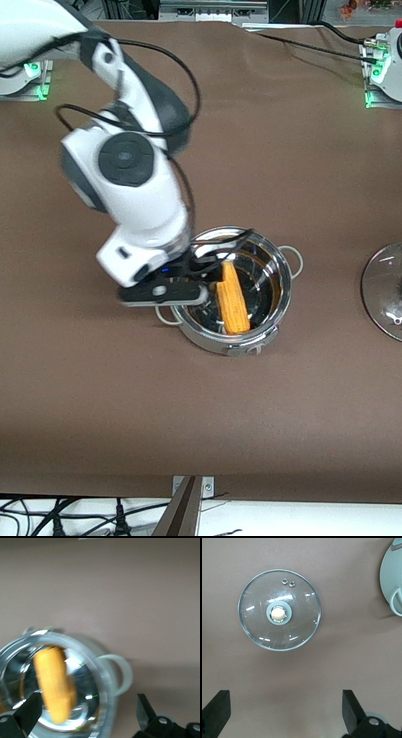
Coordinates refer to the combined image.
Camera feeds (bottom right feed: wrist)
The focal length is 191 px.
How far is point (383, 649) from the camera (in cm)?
58.9
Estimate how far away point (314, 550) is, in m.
0.53
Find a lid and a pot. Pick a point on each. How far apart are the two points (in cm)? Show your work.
Lid: at (280, 610), depth ≈ 50.5 cm
Pot: at (390, 576), depth ≈ 46.5 cm
Gap in the image plane ≈ 28.7 cm
Depth gap = 50.5 - 46.5 = 4.0 cm
Total distance = √(gap in the image plane² + depth gap²) = √(28.7² + 4.0²) = 29.0 cm
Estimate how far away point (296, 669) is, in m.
0.59
